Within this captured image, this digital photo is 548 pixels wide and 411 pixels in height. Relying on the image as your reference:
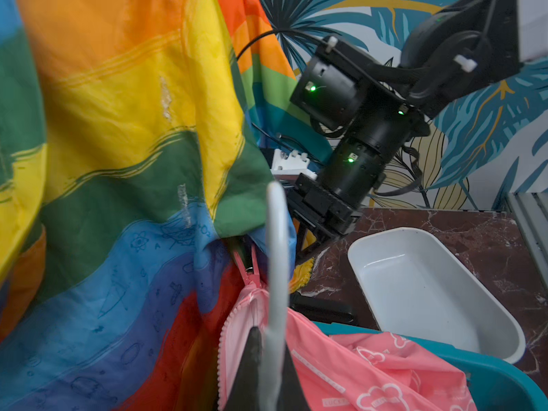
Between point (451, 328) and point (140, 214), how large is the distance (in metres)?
0.478

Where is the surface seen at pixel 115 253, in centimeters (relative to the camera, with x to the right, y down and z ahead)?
(-12.8, 3.6, 18.0)

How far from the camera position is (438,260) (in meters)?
0.440

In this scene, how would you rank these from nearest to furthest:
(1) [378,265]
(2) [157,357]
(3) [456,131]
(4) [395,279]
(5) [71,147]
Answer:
(5) [71,147] → (2) [157,357] → (4) [395,279] → (1) [378,265] → (3) [456,131]

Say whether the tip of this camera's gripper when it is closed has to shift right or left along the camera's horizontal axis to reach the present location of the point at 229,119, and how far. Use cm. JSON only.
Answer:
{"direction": "left", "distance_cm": 2.9}

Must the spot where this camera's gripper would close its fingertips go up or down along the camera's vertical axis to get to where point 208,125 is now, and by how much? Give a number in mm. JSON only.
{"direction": "up", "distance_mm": 105}

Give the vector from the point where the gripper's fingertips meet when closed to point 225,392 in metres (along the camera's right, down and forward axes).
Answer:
(-0.021, 0.038, 0.020)

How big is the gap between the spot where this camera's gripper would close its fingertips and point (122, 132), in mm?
148

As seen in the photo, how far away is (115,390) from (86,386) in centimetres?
2.2

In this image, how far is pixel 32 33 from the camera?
0.106m

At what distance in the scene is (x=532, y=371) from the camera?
12.65 inches

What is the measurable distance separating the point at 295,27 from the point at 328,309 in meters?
0.592

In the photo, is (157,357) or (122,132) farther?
(157,357)

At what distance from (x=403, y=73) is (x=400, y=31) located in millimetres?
391

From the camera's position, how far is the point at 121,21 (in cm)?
13.1

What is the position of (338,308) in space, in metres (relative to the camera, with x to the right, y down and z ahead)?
(0.115, 0.172, 0.418)

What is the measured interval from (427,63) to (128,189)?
0.257 m

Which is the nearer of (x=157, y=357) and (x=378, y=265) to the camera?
(x=157, y=357)

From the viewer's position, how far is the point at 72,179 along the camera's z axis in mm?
146

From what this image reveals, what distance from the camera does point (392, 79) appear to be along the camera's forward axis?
20.6cm

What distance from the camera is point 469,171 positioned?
1.903 ft

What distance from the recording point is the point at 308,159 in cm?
29.0

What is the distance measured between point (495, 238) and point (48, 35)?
699 millimetres

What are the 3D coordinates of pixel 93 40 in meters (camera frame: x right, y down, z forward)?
(-0.101, -0.086, 0.124)

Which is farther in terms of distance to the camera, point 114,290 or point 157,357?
point 157,357

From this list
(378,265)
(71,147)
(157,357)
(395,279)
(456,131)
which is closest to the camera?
(71,147)

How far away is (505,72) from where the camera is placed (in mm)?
184
